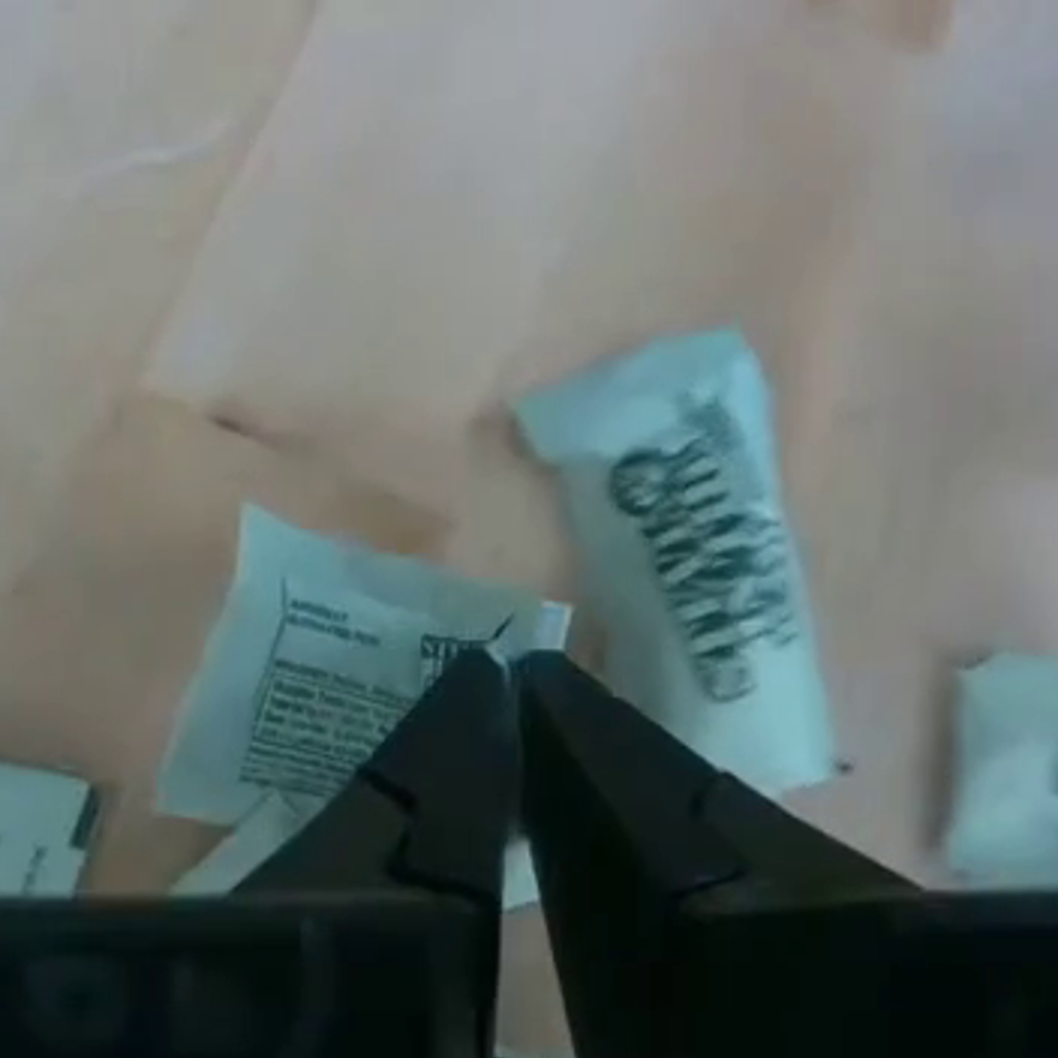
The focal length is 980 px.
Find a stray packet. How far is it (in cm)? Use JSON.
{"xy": [647, 431], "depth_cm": 12.3}
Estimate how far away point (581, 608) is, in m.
0.12
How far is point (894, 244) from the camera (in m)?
0.14
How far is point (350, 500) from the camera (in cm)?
12.1
